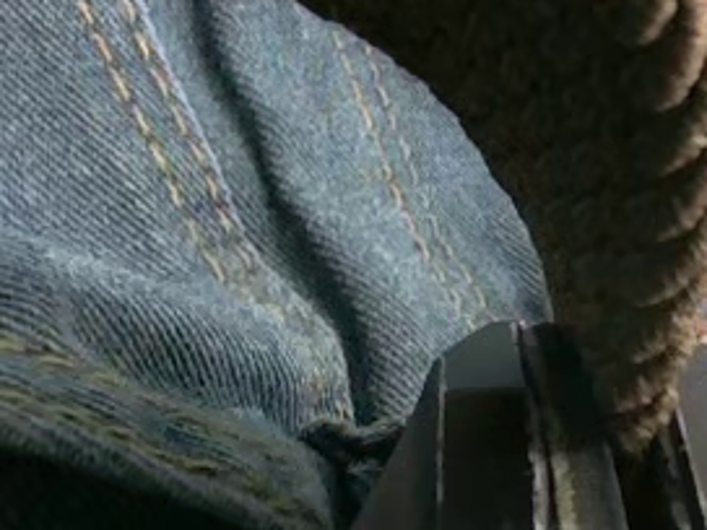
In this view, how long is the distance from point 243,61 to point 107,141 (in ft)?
0.098

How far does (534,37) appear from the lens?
6.2cm

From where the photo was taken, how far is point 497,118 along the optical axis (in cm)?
6.7

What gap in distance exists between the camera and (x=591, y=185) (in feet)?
0.211

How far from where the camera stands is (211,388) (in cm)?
10.9

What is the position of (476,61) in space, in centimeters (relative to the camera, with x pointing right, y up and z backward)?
(0.8, 1.3, -6.5)

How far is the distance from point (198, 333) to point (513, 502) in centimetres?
5.8

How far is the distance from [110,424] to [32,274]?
22 millimetres

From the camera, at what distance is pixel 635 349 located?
67mm

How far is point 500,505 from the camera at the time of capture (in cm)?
6.2

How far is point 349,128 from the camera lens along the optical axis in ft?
0.529

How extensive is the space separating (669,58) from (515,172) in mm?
13

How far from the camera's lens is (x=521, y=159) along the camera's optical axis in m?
0.067

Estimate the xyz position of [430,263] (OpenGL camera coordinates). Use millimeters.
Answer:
(12, 0, -158)

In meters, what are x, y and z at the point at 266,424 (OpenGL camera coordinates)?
(-0.009, -0.017, -0.109)

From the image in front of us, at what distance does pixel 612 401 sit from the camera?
2.71 inches

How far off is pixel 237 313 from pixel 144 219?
1.6cm

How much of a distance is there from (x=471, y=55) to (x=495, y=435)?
0.96 inches
